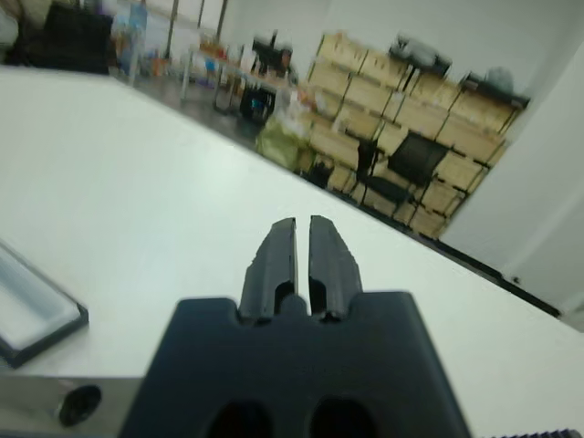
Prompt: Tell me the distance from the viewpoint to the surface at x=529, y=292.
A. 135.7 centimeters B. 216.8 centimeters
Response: B

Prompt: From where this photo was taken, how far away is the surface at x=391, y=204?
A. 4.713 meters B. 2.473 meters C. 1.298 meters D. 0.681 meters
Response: B

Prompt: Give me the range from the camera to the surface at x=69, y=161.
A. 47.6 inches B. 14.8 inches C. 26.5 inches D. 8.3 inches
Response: B

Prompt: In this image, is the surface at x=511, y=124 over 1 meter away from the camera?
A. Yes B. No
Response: A

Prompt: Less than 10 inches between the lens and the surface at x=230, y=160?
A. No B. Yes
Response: A

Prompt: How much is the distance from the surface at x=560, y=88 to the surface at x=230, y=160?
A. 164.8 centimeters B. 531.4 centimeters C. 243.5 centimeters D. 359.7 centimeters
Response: C

